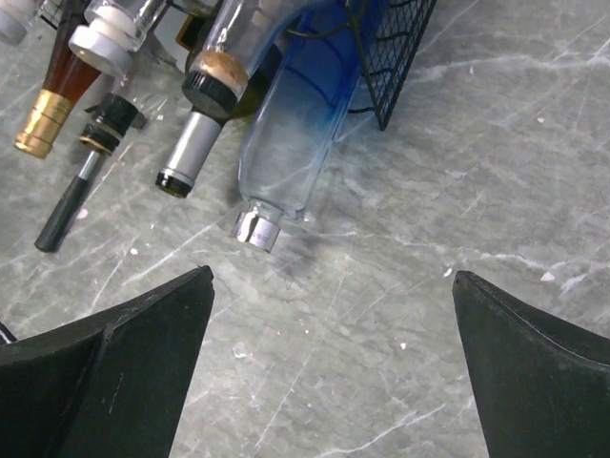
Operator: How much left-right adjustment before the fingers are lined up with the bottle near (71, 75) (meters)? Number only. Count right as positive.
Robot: -0.267
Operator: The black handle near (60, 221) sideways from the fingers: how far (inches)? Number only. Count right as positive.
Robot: -11.1
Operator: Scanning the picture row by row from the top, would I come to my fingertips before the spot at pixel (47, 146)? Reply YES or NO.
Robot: NO
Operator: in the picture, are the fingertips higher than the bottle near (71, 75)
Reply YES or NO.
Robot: NO
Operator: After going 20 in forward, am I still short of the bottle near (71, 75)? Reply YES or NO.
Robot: NO
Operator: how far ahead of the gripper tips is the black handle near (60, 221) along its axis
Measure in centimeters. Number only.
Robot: 18.5
